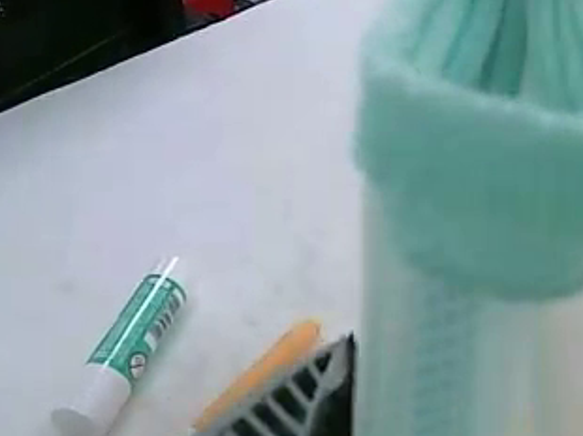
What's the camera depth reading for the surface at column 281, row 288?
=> It's 36.3 cm away.
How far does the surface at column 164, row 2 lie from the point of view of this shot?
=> Estimated at 73.2 cm.
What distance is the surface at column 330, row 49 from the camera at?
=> Approximately 51.5 cm.
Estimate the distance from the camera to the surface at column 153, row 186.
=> Close to 43.4 cm.
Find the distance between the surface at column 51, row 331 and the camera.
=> About 36.8 cm from the camera.
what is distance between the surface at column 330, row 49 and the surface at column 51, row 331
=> They're about 24.1 cm apart.
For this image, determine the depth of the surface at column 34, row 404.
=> Maybe 33.9 cm.
